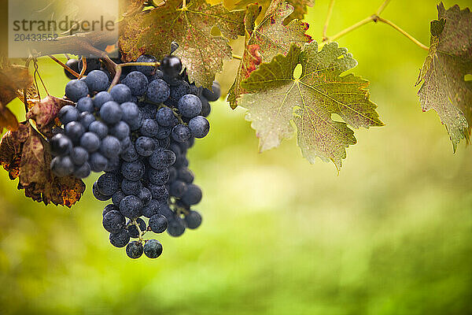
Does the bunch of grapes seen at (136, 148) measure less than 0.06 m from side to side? No.
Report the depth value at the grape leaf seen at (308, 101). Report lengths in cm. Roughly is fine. 40 cm.
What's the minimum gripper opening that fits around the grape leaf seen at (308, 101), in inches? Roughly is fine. 4 in.
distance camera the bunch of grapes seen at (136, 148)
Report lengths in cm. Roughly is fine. 38 cm.
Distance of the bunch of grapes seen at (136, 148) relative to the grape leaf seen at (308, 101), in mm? 118 mm.
